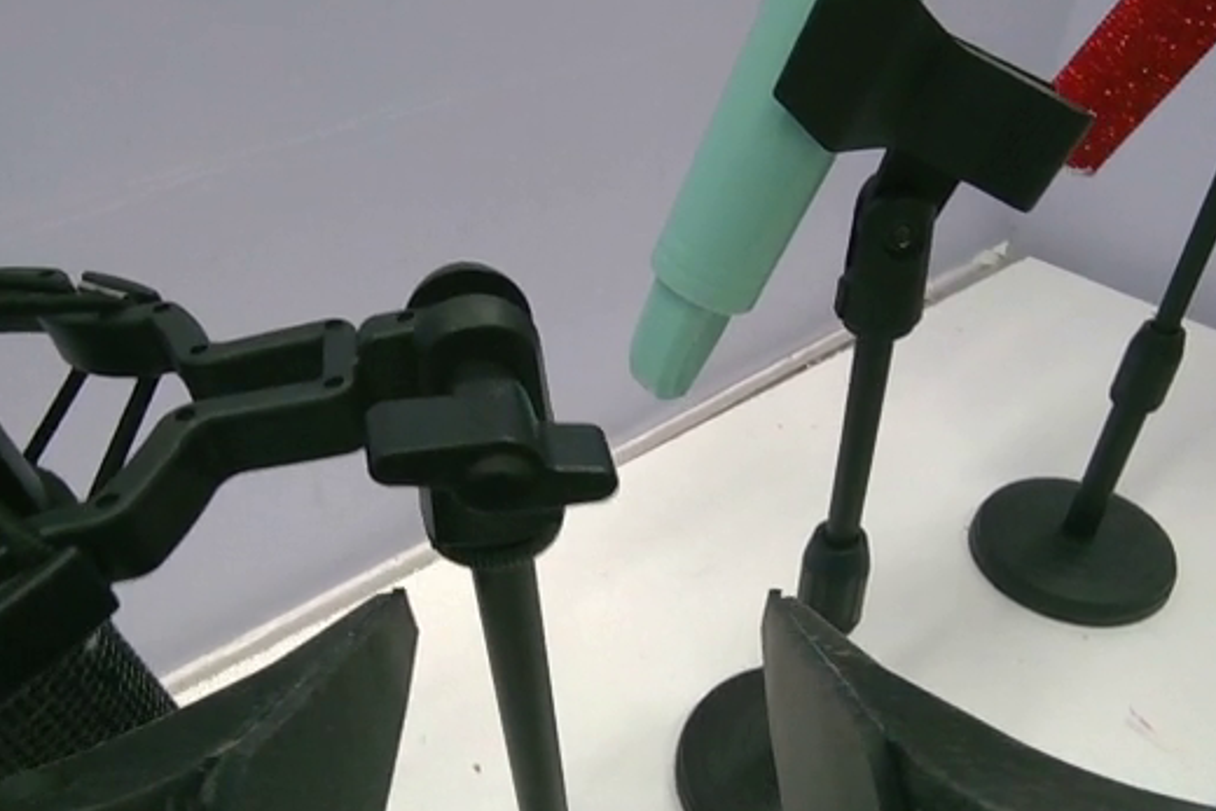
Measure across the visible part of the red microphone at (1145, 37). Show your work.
Actual size ≈ 3.8 cm
Opposite edges: (1113, 7), (1185, 74)
Size in pixels = √((1185 − 1113)² + (74 − 7)²) = 98 px
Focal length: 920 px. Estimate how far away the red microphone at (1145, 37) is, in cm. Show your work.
Depth = focal length × actual size / size in pixels = 920 × 3.8 / 98 = 35.7 cm
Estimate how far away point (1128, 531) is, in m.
0.52
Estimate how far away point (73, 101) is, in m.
0.33
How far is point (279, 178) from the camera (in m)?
0.39
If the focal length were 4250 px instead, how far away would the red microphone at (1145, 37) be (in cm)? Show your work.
Depth = focal length × actual size / size in pixels = 4250 × 3.8 / 98 = 164.8 cm
